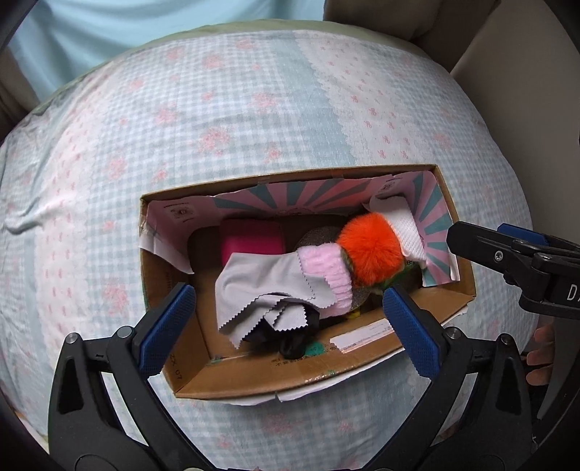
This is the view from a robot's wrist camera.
the depth at the white waffle cloth at pixel (406, 232)? A rough figure will do. -> I'd say 9 inches.
the depth at point (472, 132)? A rough figure will do. -> I'd say 15 inches.
the depth at the orange pompom at pixel (369, 246)? A rough figure will do. -> I'd say 8 inches.
the depth at the open cardboard box at pixel (362, 347)? A rough figure will do. -> I'd say 7 inches.
the depth at the grey cloth at pixel (261, 282)? A rough figure will do. -> I'd say 7 inches.
the depth at point (340, 270)? A rough figure will do. -> I'd say 8 inches.
Is it the case that point (106, 202) lies farther from the camera than point (464, 268)? Yes or no? -> Yes
Can you tell how far point (260, 93) is from the camera? A rough figure will do. -> 13 inches from the camera.
